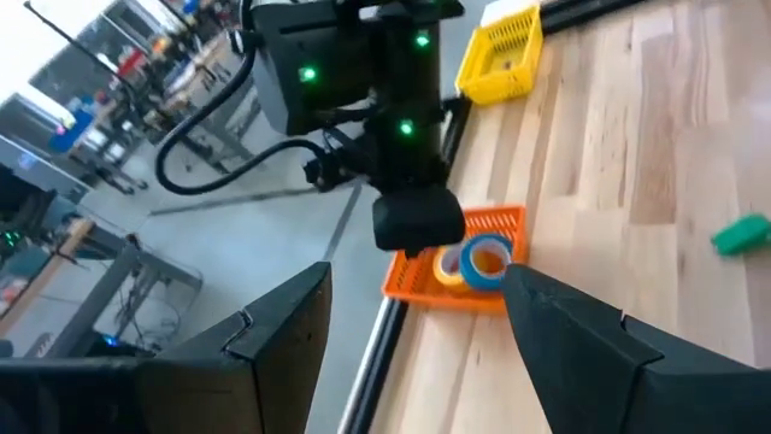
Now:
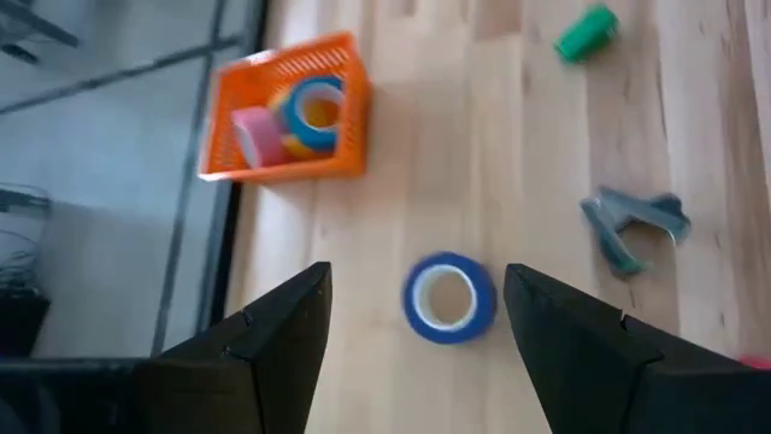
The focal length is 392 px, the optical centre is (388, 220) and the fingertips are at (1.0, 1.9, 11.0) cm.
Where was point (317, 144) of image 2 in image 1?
[482, 285]
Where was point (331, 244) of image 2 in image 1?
[485, 369]
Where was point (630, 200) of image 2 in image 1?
out of view
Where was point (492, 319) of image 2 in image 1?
out of view
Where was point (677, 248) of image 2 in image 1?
out of view
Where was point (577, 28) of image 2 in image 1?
[734, 229]
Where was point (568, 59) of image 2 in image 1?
[724, 252]
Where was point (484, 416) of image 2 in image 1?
out of view
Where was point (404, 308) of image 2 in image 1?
out of view
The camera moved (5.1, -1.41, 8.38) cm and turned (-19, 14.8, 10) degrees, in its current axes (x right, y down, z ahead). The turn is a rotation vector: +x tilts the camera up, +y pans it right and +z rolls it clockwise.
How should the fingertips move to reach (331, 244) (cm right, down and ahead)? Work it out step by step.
Match in image 1: (485, 369)
Lens distortion: small
Without the rotation = (485, 369) rotated by (19, -14.8, -10) degrees = (390, 221)
Disparity in x = 390 - 331 = 59 px
Pixels from centre = 390 - 388 = 2 px
Depth = (focal length * move right - pixels from centre * move ahead) / disparity = (392 * 5.1 - 2 * 8.38) / 59 = (1999.2 - 16.76) / 59 = 1982.44 / 59 = 33.6 cm
Right of the camera = (x - centre x) * depth / focal length = (331 - 388) * 33.6 / 392 = -4.9 cm
Down from the camera = (y - centre y) * depth / focal length = (244 - 220) * 33.6 / 392 = 2.1 cm
From the fingertips = (right, down, depth) - fingertips = (-4.9, 2.1, 33.6) - (1.0, 1.9, 11.0) = (-5.9, 0.2, 22.6) cm
If I closed now, would that point be between the fingertips? no
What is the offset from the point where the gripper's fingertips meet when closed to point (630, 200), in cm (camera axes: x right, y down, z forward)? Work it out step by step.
Match in image 1: out of view, so can't triangulate
Estimated depth: about 22.9 cm
Right of the camera: about 14.4 cm
Down from the camera: about -1.2 cm
From the fingertips = (right, down, depth) - fingertips = (14.4, -1.2, 22.9) - (1.0, 1.9, 11.0) = (13.4, -3.1, 11.9) cm
If I closed now, would that point be between the fingertips? no
